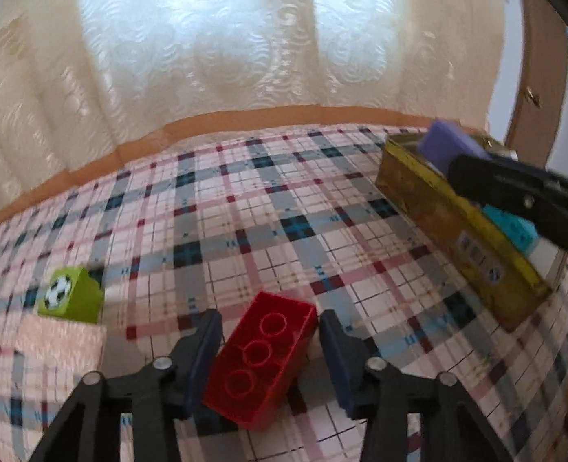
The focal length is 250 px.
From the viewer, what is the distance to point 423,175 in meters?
0.172

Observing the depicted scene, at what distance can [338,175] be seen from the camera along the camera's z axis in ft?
0.812

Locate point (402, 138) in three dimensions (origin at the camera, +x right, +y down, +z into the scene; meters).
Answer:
(0.121, -0.096, 0.223)

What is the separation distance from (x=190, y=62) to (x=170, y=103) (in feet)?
0.201

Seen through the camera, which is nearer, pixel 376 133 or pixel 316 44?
pixel 316 44

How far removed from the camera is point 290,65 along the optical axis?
26.7cm

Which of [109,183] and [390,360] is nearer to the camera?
[390,360]

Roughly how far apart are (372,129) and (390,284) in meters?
0.287

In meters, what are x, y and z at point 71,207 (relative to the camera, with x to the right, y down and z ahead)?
(-0.258, -0.037, 0.223)

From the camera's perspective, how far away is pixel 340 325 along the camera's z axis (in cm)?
9.8

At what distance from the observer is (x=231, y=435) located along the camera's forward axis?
87 millimetres

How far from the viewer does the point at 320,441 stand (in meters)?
0.085

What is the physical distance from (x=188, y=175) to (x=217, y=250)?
12.1cm

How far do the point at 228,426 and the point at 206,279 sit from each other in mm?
92

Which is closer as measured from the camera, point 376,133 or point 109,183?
point 109,183

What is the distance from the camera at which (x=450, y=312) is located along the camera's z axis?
0.134m

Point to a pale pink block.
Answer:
(60, 339)

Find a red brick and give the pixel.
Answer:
[262, 360]

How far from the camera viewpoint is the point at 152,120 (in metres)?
0.263

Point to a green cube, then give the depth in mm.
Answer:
(71, 296), 106 mm
